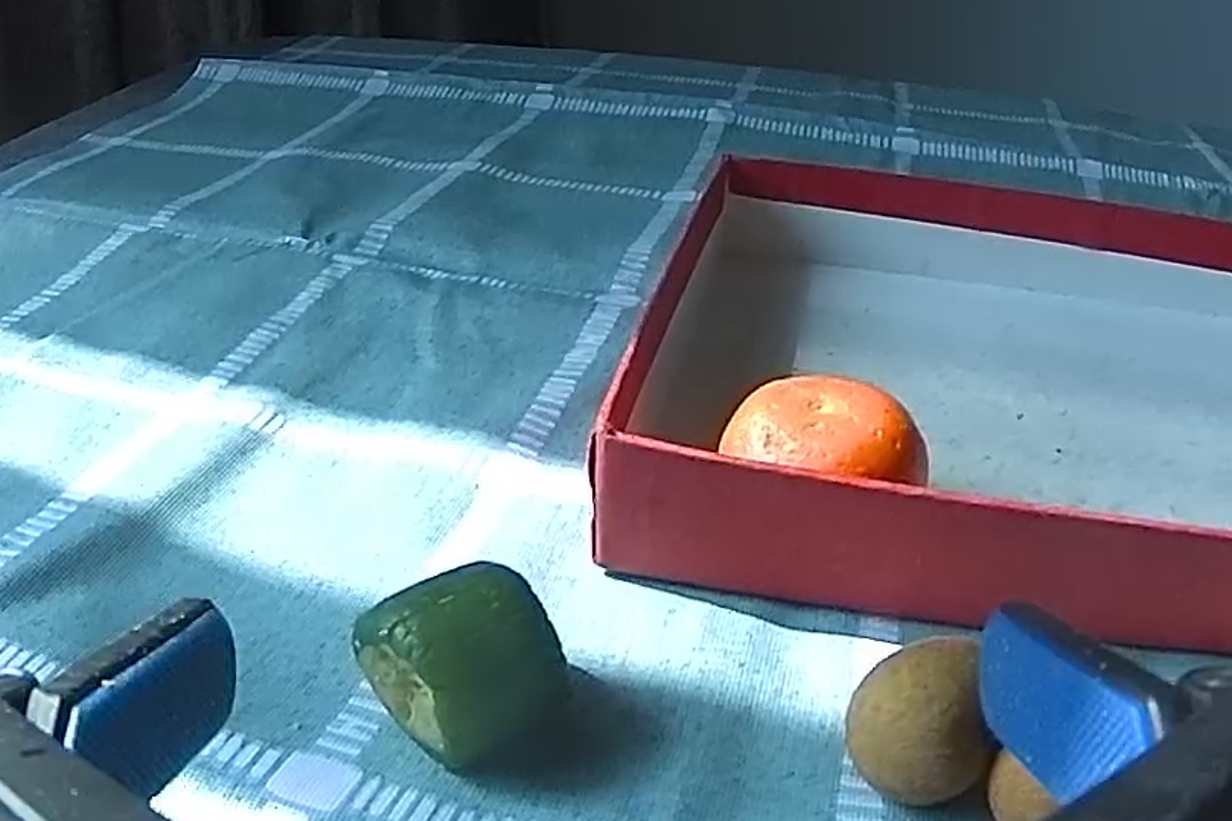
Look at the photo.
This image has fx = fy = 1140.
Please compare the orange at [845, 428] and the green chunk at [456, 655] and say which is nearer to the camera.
the green chunk
